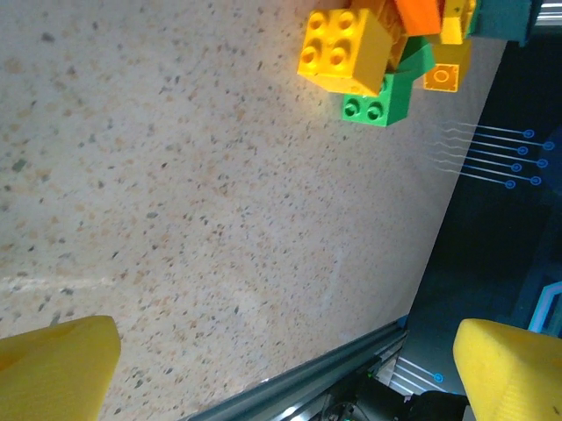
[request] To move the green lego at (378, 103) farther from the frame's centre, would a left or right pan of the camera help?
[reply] left
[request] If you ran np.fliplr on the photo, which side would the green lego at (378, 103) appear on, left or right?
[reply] left
